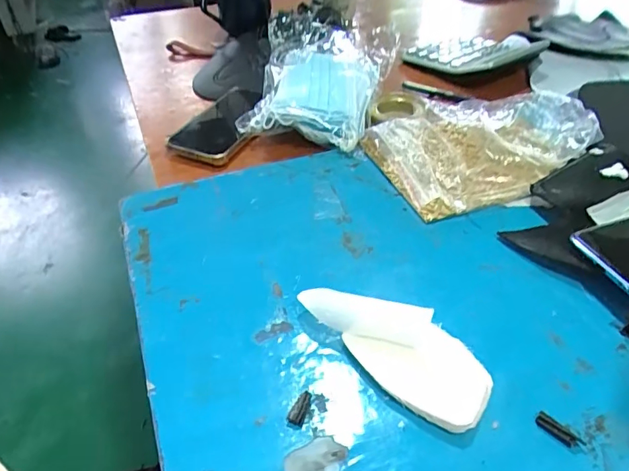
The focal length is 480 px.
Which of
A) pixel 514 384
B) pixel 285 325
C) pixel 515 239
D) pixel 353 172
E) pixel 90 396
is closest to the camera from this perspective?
pixel 514 384

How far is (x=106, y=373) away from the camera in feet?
4.392

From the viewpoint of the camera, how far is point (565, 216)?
0.419 metres

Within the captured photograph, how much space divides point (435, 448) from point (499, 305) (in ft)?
0.415

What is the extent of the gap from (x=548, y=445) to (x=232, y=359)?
202 millimetres

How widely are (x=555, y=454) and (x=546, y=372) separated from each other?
0.057 metres

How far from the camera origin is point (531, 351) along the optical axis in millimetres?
327

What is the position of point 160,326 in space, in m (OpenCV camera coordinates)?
(-0.113, 0.067, 0.356)

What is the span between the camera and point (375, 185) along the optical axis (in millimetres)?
491

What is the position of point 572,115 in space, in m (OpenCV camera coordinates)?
(0.284, -0.132, 0.531)

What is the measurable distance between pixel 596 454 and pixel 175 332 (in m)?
0.279

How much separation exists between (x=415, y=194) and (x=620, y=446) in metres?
0.258

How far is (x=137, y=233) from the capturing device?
1.438 ft

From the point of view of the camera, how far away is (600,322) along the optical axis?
347 mm

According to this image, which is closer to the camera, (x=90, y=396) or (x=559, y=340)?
(x=559, y=340)

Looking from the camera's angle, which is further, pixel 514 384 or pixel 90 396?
pixel 90 396

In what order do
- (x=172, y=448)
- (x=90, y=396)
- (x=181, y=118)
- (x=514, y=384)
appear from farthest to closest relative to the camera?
1. (x=90, y=396)
2. (x=181, y=118)
3. (x=514, y=384)
4. (x=172, y=448)

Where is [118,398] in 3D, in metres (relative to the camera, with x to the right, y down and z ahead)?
(-0.531, 0.441, 1.308)

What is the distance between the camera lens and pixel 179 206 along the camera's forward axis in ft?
1.562

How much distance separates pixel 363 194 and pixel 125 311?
111.6cm

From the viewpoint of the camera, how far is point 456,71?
2.233 ft

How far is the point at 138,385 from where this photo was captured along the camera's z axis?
130.1 centimetres

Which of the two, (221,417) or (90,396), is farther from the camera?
(90,396)
